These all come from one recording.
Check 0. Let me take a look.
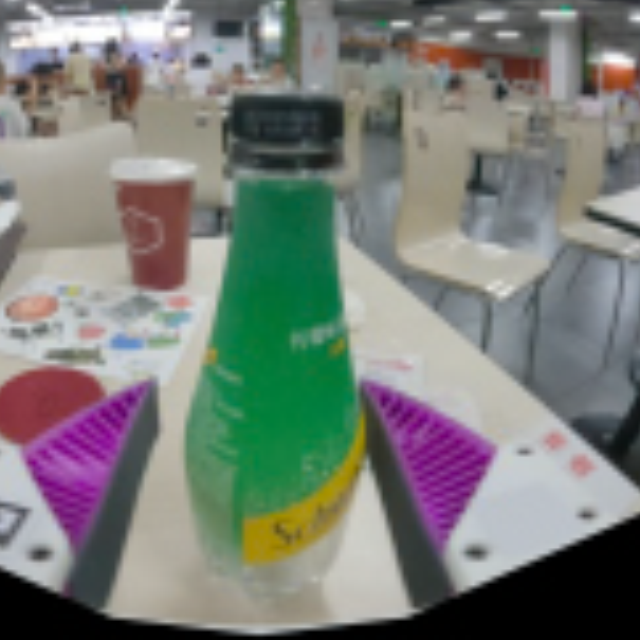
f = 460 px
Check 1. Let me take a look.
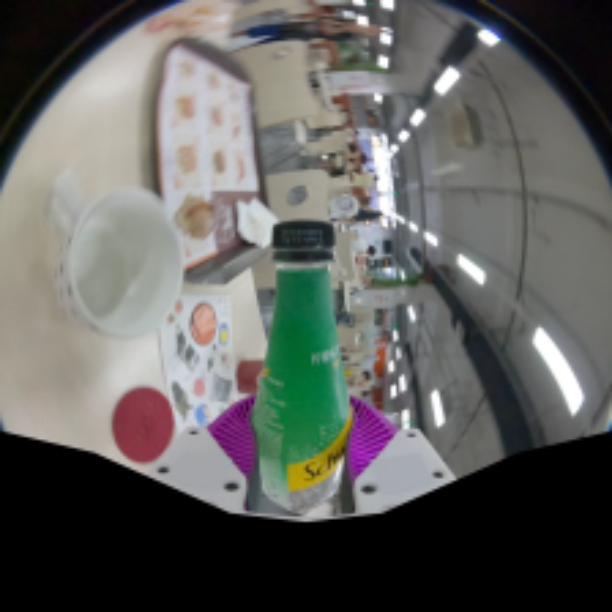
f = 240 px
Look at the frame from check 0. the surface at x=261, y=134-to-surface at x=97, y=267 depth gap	15.2 inches
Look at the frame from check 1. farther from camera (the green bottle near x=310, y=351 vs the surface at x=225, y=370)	the surface at x=225, y=370
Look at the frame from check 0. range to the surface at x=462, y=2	256.2 inches
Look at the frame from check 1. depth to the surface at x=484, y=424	125.4 inches
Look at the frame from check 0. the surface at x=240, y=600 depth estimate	7.4 inches
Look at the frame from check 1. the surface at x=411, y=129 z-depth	214.8 inches
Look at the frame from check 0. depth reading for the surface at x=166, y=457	10.5 inches
